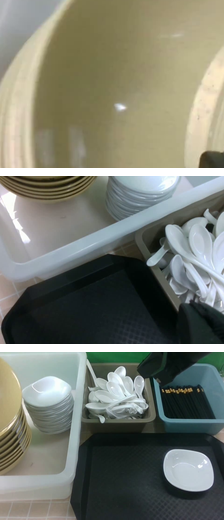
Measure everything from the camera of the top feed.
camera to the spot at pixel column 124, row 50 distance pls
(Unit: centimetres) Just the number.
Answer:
26.8
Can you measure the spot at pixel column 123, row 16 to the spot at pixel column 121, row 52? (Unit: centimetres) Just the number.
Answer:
2.6
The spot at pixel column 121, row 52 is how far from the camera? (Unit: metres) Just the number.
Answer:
0.267
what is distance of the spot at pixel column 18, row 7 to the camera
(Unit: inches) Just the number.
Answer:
16.4
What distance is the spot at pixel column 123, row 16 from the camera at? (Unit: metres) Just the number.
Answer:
0.248
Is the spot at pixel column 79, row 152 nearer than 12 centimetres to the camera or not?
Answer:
No.
